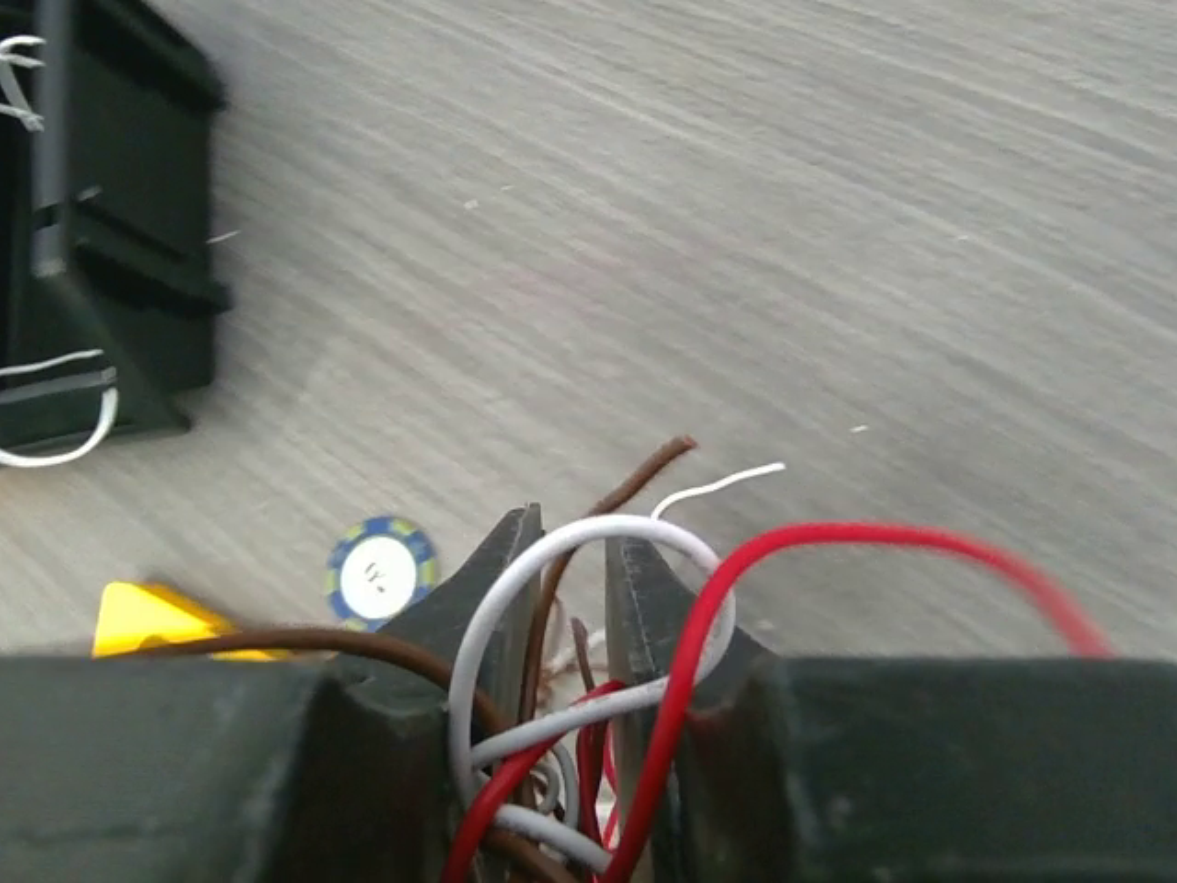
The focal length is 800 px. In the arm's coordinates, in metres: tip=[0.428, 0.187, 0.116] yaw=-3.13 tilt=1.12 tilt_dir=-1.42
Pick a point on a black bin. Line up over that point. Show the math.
Black bin: at (4, 240)
Where the gripper would land: (662, 567)
Offset right in the image ≈ -0.281 m
Offset up in the image ≈ 0.140 m
Image right, in the arm's axes = (cos(yaw), sin(yaw)) = (cos(-3.13), sin(-3.13)) = (-1.000, -0.012)
Image up, in the arm's axes = (-sin(yaw), cos(yaw)) = (0.012, -1.000)
Move = offset right · image right + offset up · image up = -0.281 · (-1.000, -0.012) + 0.140 · (0.012, -1.000) = (0.283, -0.137) m
New position = tip + move = (0.428, 0.187) + (0.283, -0.137) = (0.711, 0.050) m
Distance to move = √(0.283² + (-0.137)²) = 0.314 m
Lined up to begin with (within 0.02 m)? 0.314 ≥ 0.02, so no
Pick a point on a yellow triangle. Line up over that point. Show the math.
Yellow triangle: at (149, 615)
Where the gripper would land: (662, 567)
Offset right in the image ≈ -0.178 m
Offset up in the image ≈ -0.016 m
Image right, in the arm's axes = (cos(yaw), sin(yaw)) = (cos(-3.13), sin(-3.13)) = (-1.000, -0.012)
Image up, in the arm's axes = (-sin(yaw), cos(yaw)) = (0.012, -1.000)
Move = offset right · image right + offset up · image up = -0.178 · (-1.000, -0.012) + (-0.016) · (0.012, -1.000) = (0.178, 0.018) m
New position = tip + move = (0.428, 0.187) + (0.178, 0.018) = (0.606, 0.205) m
Distance to move = √(0.178² + 0.018²) = 0.179 m
Lined up to begin with (within 0.02 m)? 0.179 ≥ 0.02, so no
